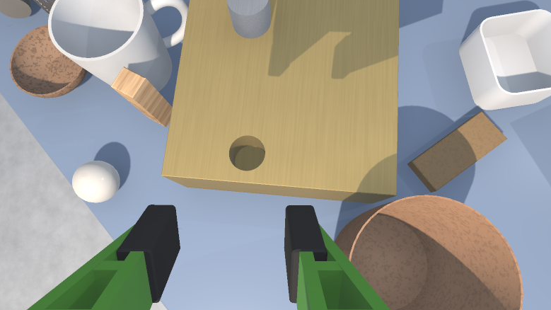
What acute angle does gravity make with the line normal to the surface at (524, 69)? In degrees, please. 0
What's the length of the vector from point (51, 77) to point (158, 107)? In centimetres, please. 14.7
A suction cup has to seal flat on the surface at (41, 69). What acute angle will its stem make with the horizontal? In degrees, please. 56
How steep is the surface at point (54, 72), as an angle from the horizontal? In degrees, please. 0
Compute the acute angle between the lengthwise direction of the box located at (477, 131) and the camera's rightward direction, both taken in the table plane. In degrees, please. 35
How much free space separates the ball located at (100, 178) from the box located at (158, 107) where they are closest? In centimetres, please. 5.9
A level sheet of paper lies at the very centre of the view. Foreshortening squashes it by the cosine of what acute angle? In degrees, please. 14
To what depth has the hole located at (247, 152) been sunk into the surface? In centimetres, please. 2.9
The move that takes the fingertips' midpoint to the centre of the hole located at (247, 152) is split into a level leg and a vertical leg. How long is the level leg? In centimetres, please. 6.0
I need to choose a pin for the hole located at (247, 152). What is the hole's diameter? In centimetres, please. 2.8
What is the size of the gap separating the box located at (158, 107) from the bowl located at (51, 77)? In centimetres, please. 7.2
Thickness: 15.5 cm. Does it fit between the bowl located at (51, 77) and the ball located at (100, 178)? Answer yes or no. No
